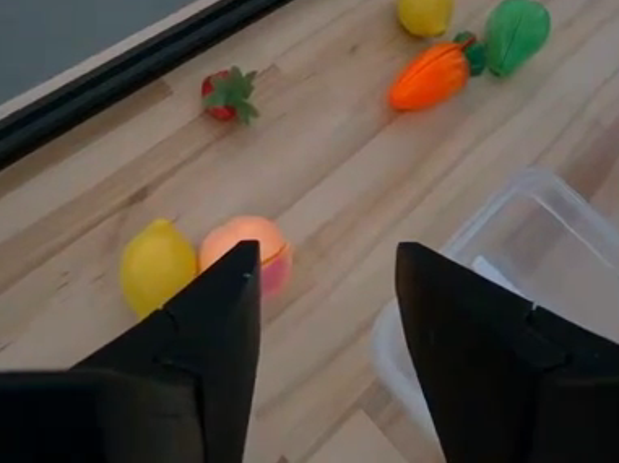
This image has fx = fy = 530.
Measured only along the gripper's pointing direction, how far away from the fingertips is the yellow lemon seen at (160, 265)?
154 millimetres
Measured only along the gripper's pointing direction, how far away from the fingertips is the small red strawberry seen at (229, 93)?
254 millimetres
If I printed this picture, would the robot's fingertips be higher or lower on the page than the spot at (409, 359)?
higher
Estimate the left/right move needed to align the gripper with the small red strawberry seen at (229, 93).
47 millimetres left
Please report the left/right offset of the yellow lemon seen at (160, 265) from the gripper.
77 millimetres left
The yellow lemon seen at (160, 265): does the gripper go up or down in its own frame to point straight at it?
down
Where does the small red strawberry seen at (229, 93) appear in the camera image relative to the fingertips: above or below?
above
